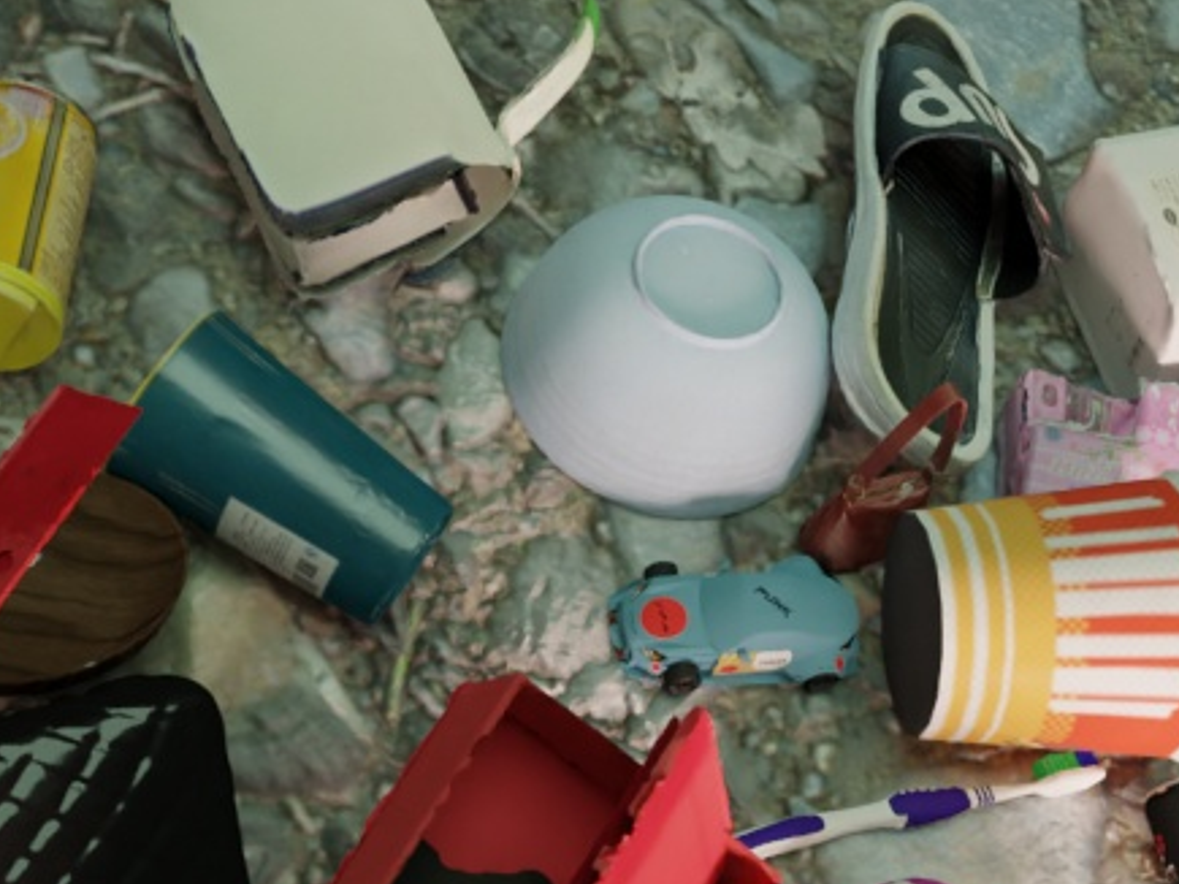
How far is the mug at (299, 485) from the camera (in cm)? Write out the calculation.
Opposite edges: (146, 377), (421, 565)
True span across the line of sight ≈ 13.1 cm
Span in the image = √((421 − 146)² + (565 − 377)²) = 333 px
Focal length ≈ 2490 px
Depth = focal length × true span ÷ span in the image = 2490 × 13.1 ÷ 333 = 98.0 cm
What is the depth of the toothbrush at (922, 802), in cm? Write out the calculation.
Opposite edges: (742, 844), (1107, 765)
True span across the line of sight ≈ 15.3 cm
Span in the image = √((1107 − 742)² + (844 − 765)²) = 373 px
Depth = focal length × true span ÷ span in the image = 2490 × 15.3 ÷ 373 = 102.1 cm
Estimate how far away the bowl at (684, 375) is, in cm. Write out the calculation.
Opposite edges: (500, 356), (829, 356)
True span across the line of sight ≈ 14.2 cm
Span in the image = 829 − 500 = 329 px
Depth = focal length × true span ÷ span in the image = 2490 × 14.2 ÷ 329 = 107.5 cm
